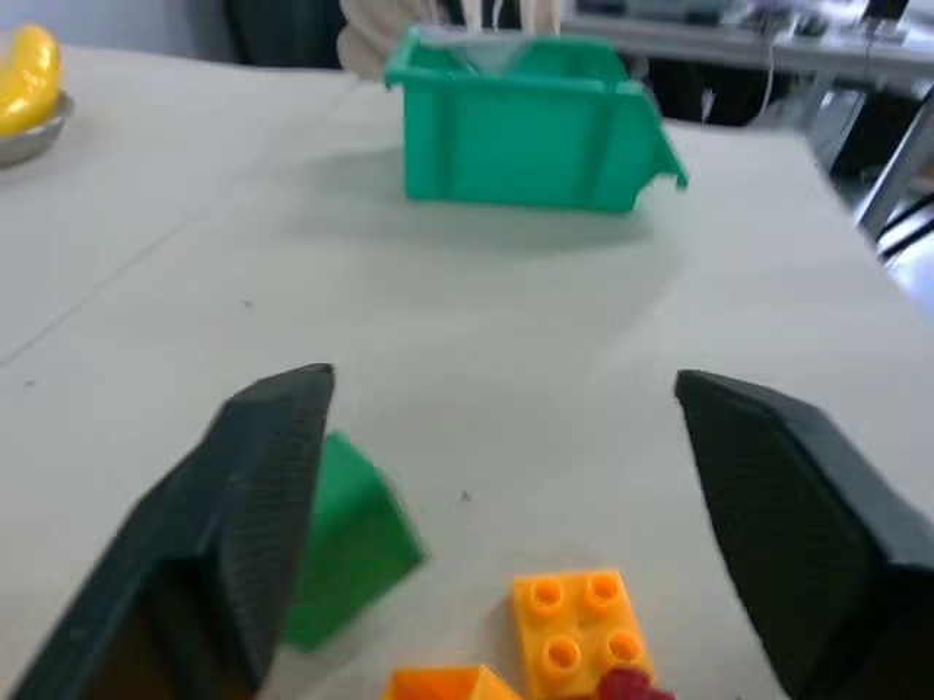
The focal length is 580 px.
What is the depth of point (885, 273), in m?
0.337
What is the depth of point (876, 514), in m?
0.060
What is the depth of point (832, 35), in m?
0.973
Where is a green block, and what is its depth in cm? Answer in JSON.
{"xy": [361, 546], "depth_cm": 13.4}
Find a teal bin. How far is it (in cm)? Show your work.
Position in the image: (588, 127)
Edge pixels: (405, 112), (663, 129)
Span in pixels = √((663 - 405)² + (129 - 112)²) = 259 px
True span ≈ 14.7 cm
Depth = focal length · true span / span in pixels = 580 · 14.7 / 259 = 32.9 cm
